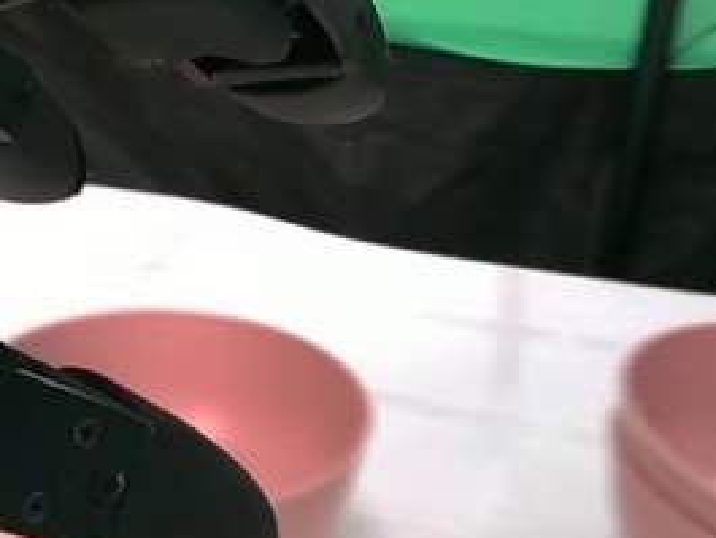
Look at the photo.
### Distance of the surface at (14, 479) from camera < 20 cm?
yes

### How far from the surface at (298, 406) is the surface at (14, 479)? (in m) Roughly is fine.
0.23

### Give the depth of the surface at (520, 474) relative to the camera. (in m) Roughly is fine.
0.40

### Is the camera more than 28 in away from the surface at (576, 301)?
no

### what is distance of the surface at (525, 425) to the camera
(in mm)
434

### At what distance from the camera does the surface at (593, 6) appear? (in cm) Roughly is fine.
86

